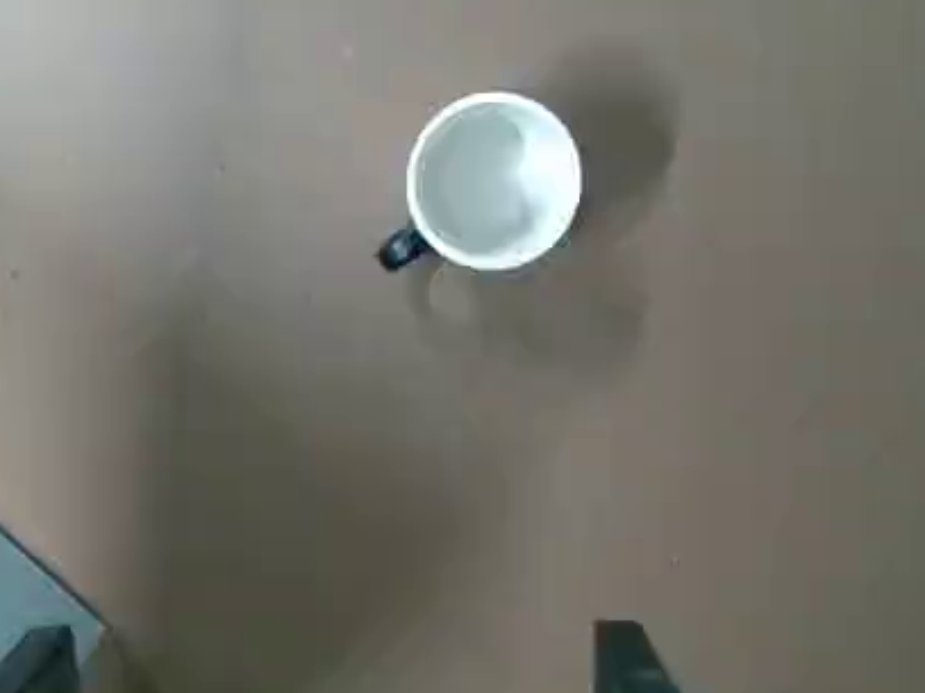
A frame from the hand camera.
the black handle near (405, 246) separation from fingertips (meters)	0.361
lateral correction for the white mug near (492, 178)	right
the white mug near (492, 178) distance along gripper axis (meters)	0.419
Fingers up or down in cam image for the white mug near (492, 178)	up
